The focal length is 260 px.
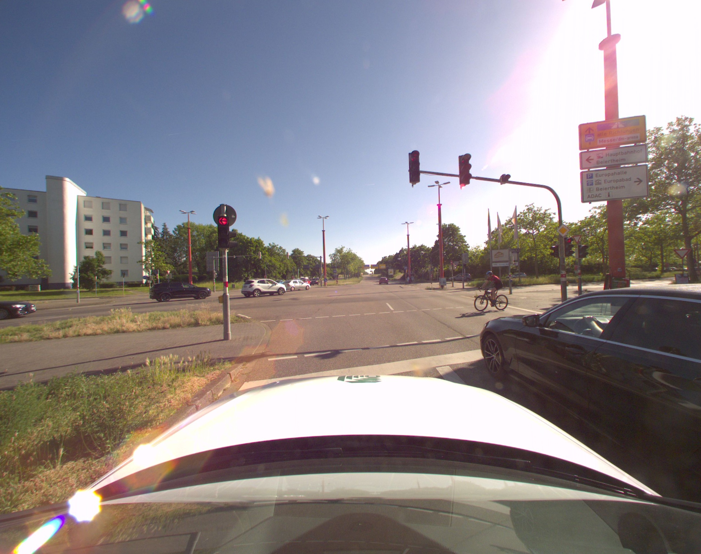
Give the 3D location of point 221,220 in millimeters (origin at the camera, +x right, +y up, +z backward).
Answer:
(-3368, 1364, -6613)

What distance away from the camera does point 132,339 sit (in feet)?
23.8

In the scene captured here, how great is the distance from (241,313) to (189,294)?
47.9 feet

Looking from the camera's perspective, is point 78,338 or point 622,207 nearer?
point 78,338

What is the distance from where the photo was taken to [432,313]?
1112 cm

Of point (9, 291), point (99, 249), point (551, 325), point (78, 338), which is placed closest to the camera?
point (551, 325)

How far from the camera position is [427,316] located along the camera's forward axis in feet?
33.8

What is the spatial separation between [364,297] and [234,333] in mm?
13064

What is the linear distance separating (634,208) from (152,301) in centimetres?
4171

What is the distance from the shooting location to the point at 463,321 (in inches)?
349

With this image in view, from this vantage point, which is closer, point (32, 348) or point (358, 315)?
point (32, 348)

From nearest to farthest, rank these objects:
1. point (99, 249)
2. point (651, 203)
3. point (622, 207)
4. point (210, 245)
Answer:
point (651, 203), point (622, 207), point (99, 249), point (210, 245)

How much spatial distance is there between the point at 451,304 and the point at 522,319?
1147cm

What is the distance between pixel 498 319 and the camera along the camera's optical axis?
3.98 metres

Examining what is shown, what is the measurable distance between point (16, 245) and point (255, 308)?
4529 cm

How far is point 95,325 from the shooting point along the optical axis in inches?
338

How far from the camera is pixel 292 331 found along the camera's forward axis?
25.6 ft

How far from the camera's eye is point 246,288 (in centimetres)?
2265

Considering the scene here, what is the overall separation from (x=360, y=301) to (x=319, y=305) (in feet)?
10.2

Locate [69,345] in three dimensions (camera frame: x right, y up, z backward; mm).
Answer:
(-7448, -1790, -6837)

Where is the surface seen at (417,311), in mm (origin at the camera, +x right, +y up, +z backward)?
(2766, -1571, -11688)

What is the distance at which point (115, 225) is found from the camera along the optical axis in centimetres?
5488

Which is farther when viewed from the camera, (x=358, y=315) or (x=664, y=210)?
(x=664, y=210)
